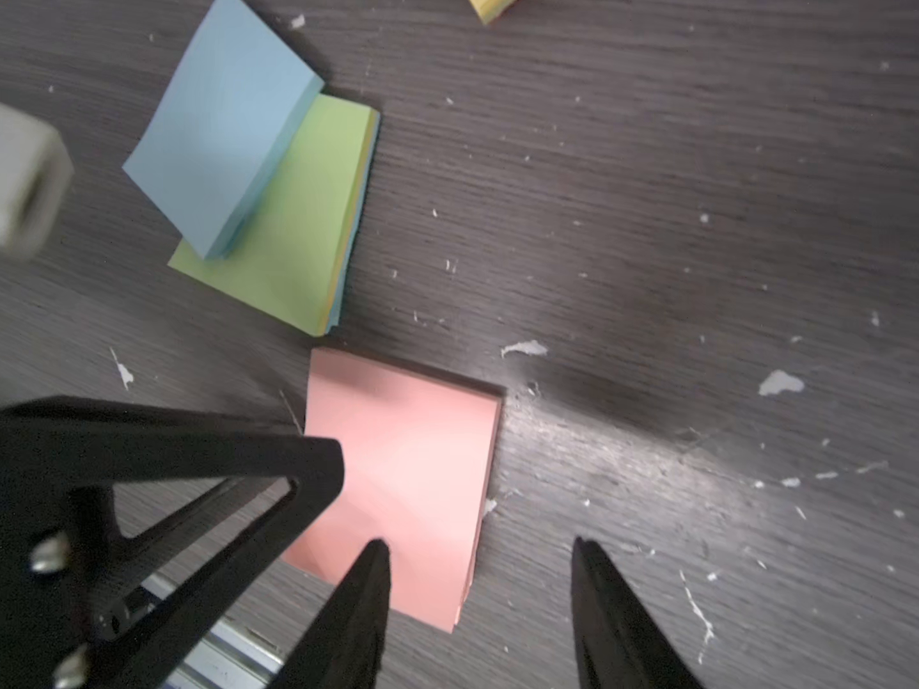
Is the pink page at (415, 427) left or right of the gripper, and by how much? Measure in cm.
2.7 cm to the left
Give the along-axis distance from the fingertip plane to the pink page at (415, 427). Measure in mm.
59 mm
